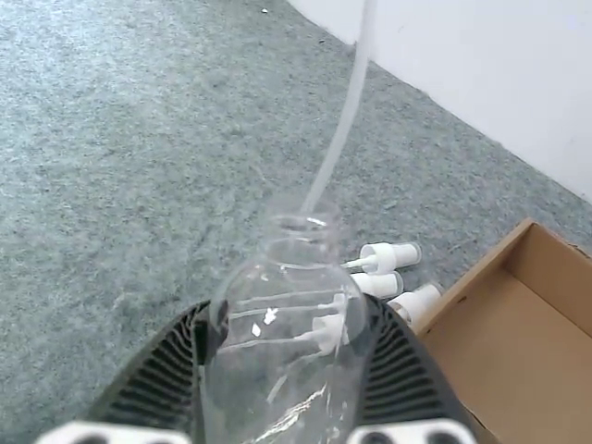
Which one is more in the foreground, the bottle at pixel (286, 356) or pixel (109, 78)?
bottle at pixel (286, 356)
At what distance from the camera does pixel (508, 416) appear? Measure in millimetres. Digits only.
258
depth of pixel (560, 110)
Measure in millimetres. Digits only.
393
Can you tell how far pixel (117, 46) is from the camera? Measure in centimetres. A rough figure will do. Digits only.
39
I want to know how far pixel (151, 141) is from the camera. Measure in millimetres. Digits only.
328
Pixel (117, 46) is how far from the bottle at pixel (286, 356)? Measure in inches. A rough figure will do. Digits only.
15
